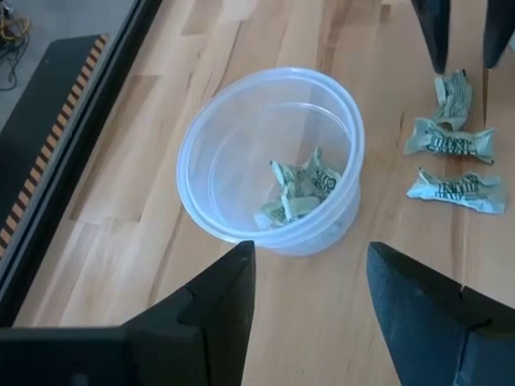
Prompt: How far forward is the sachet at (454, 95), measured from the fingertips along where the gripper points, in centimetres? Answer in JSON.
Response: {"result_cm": 15.5}

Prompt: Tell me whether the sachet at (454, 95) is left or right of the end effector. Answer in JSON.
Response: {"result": "right"}

